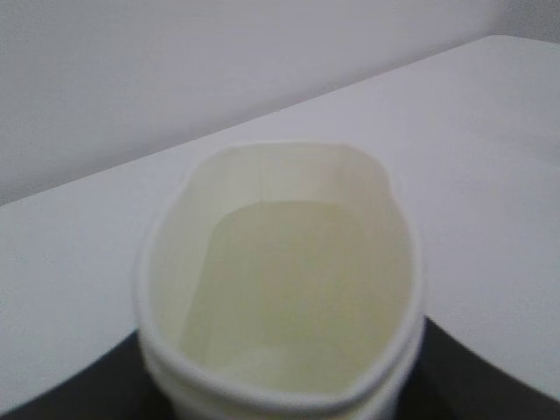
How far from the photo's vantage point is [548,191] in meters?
0.308

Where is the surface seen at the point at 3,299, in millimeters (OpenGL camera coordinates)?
(-146, -55, -229)

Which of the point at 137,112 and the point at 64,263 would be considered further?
the point at 137,112

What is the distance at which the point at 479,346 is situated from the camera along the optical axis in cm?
19.8

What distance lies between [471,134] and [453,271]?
0.632 feet

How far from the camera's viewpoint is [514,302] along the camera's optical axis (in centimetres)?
22.0

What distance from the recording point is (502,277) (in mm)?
234

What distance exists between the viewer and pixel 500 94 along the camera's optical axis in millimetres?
472

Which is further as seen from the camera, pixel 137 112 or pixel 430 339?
pixel 137 112

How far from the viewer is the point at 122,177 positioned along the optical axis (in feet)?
1.102

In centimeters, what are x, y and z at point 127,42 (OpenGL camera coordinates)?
(-11.1, 11.2, -31.6)

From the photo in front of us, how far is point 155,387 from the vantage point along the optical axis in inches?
2.74

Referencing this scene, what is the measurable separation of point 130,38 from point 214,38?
72 mm

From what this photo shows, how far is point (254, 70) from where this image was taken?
0.403 meters

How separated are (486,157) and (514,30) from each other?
1.570ft

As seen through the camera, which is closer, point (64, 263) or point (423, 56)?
point (64, 263)

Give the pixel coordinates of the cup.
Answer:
[280, 280]

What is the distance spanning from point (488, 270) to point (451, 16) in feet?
1.472
